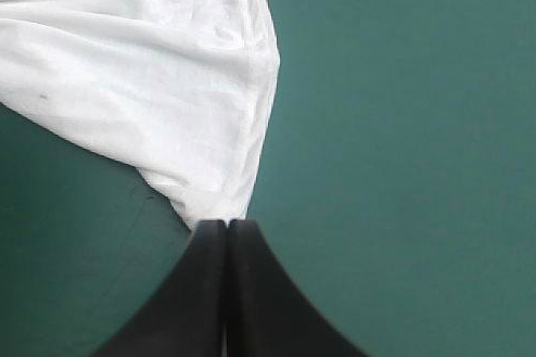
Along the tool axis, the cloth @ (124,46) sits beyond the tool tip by 31 cm.
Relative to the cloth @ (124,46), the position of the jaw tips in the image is lower.
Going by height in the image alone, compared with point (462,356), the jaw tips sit higher.
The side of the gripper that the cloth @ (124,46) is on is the left.
